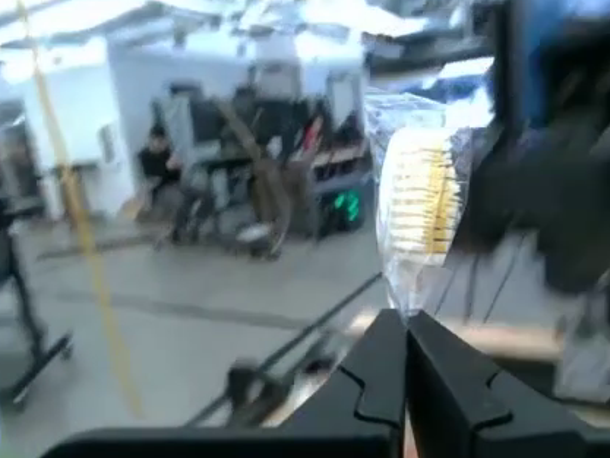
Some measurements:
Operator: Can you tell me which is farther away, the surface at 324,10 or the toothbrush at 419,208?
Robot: the surface at 324,10
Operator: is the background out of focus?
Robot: Yes, the room in the background is blurry.
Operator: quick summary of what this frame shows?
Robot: A dark gripper holds a toothbrush in clear plastic wrap, with a blurry workspace with a pale floor, equipment and a seated person behind it.
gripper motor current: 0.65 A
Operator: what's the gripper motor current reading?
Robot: The gripper motor current reads 0.65 A.
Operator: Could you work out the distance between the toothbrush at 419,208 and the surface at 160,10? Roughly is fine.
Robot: 5.9 m
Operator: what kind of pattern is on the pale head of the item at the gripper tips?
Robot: It has rows of short lines running across it, in white and yellow.
